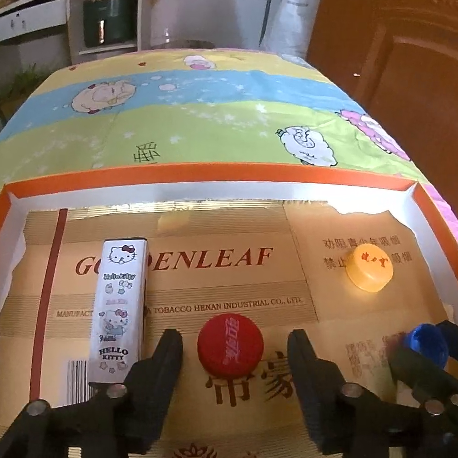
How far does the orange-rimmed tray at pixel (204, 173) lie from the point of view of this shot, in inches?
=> 6.4 inches
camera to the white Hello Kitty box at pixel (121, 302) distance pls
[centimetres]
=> 12.4 centimetres
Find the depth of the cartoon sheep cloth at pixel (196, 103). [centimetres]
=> 26.9 centimetres
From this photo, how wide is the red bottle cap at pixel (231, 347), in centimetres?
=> 2.9 centimetres
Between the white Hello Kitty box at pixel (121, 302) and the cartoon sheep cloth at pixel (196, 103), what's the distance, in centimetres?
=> 23.9 centimetres
